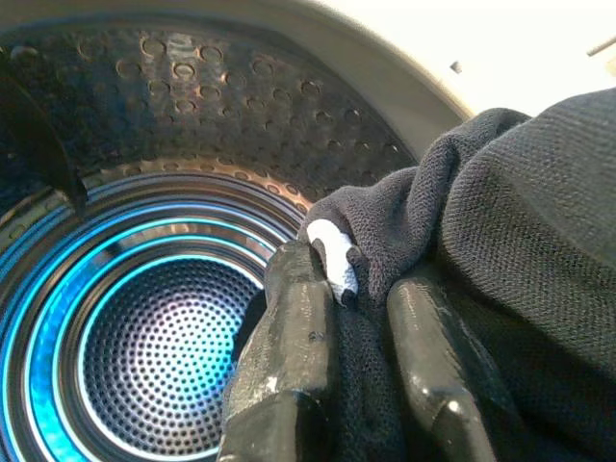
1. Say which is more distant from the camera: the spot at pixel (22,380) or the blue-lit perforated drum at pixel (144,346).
It's the blue-lit perforated drum at pixel (144,346).
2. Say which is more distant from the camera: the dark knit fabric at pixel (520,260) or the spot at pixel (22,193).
It's the spot at pixel (22,193).
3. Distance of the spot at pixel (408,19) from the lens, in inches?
9.0 inches, roughly.
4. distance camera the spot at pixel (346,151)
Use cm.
Its depth is about 45.3 centimeters.
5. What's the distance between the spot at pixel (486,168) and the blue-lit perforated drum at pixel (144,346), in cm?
Looks like 65.7 centimeters.
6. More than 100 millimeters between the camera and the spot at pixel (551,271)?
No.
